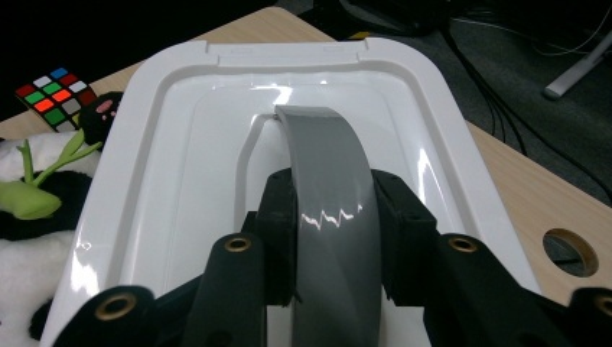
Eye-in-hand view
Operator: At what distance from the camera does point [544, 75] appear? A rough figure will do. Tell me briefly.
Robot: Somewhere near 1.5 m.
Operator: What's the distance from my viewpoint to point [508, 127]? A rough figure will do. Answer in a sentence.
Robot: I'd say 1.3 m.
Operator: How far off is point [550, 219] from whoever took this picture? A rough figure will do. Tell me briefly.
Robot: Approximately 0.3 m.
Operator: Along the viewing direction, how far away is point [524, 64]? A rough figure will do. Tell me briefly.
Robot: About 1.5 m from the camera.
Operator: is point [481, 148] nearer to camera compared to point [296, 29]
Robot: yes
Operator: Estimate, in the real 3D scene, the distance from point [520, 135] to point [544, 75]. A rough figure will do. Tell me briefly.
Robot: roughly 0.5 m
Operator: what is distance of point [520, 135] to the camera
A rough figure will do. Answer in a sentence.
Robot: I'd say 1.3 m.
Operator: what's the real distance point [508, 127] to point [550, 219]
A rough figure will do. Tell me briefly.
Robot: Approximately 1.1 m.
